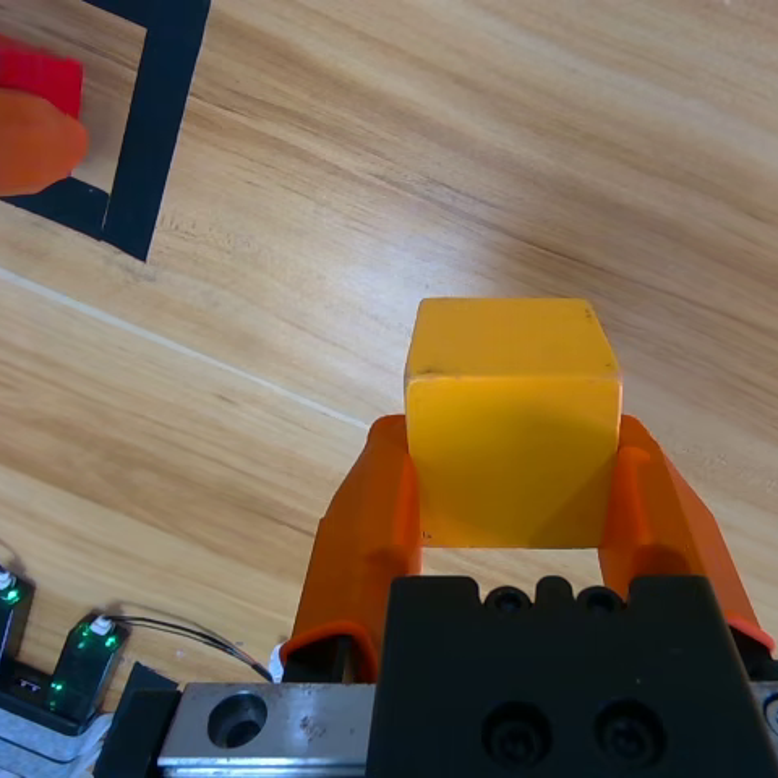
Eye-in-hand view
Q1. In OpenGL-style texture coordinates with v = 0 at the bottom of the image, which has the greater v, the red block at (4,64) or the yellow block at (511,380)?
A1. the red block

Q2. If this image were displayed mirrored, would the red block at (4,64) show up on the right or left half?
A2. right

